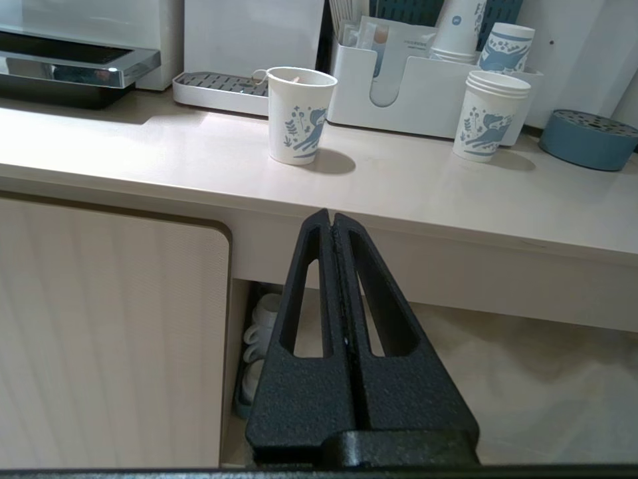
depth reading for point [34, 216] ... 0.410 meters
depth excess of point [181, 423] over point [0, 101] ... 0.086 meters
Distance (point [549, 202], the beige cabinet door at pixel [48, 320]) ... 0.595 meters
farther from viewpoint point [141, 90] vs point [583, 281] ... point [141, 90]
the beige cabinet door at pixel [48, 320] distance from lens ... 0.486 meters
point [549, 202] distance from lens ... 0.507 meters
spatial distance point [181, 423] to point [34, 216] ... 0.345 meters
